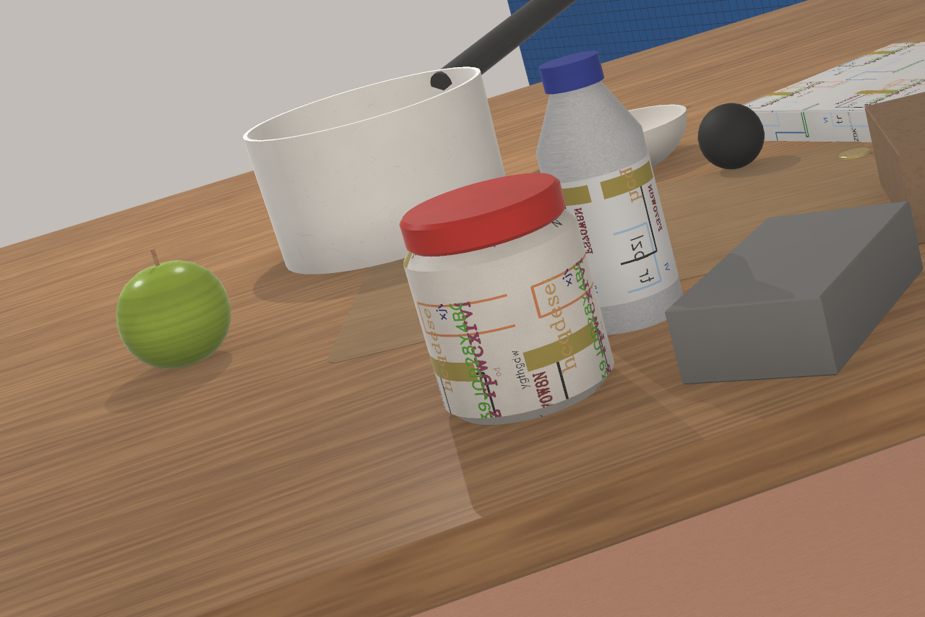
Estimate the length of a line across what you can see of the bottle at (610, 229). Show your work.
Real span ≈ 13.8 cm
Opposite edges: (567, 56), (636, 329)
Apparent span = sqrt((636 - 567)^2 + (329 - 56)^2) = 282 px
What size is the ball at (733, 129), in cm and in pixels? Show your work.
Real span ≈ 4.2 cm
Opposite edges: (716, 166), (745, 106)
Apparent span = sqrt((745 - 716)^2 + (166 - 106)^2) = 67 px
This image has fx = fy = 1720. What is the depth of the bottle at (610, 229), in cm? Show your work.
Depth = focal length * real span / apparent span = 1720 * 13.8 / 282 = 84.2 cm
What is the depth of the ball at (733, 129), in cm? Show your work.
Depth = focal length * real span / apparent span = 1720 * 4.2 / 67 = 107.8 cm
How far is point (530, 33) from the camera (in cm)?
130.1
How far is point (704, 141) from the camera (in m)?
1.108
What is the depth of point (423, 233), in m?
0.753
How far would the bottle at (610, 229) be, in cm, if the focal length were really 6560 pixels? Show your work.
Depth = focal length * real span / apparent span = 6560 * 13.8 / 282 = 321.0 cm
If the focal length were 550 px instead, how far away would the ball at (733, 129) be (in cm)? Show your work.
Depth = focal length * real span / apparent span = 550 * 4.2 / 67 = 34.5 cm
